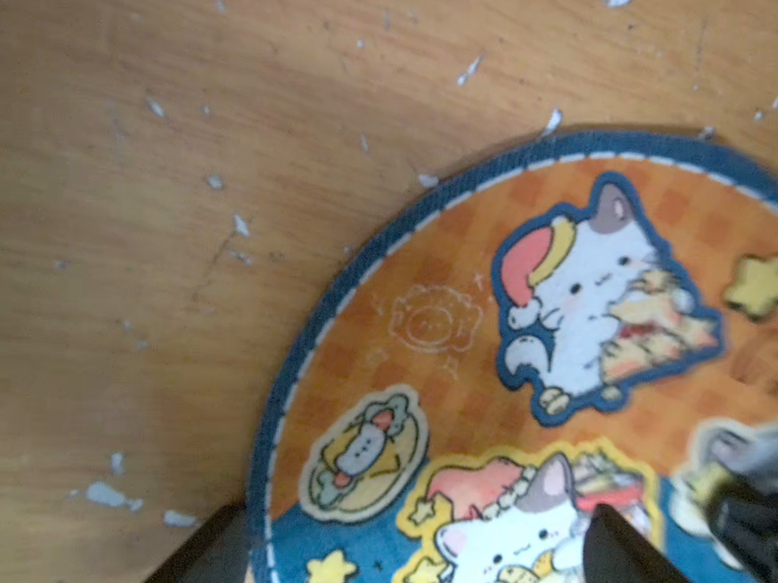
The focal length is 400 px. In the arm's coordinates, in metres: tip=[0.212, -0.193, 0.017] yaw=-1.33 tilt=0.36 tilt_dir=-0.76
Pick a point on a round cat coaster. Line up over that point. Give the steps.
Round cat coaster: at (587, 331)
Where the gripper would land: (394, 508)
Offset right in the image ≈ 0.053 m
Offset up in the image ≈ 0.036 m
Image right, in the arm's axes = (cos(yaw), sin(yaw)) = (cos(-1.33), sin(-1.33)) = (0.238, -0.971)
Image up, in the arm's axes = (-sin(yaw), cos(yaw)) = (0.971, 0.238)
Move = offset right × image right + offset up × image up = 0.053 × (0.238, -0.971) + 0.036 × (0.971, 0.238) = (0.048, -0.043) m
Goal = tip + move = (0.212, -0.193) + (0.048, -0.043) = (0.260, -0.236) m
Length of the move = √(0.048² + (-0.043)²) = 0.064 m
Lined up before moving (within 0.02 m)? 0.064 ≥ 0.02, so no
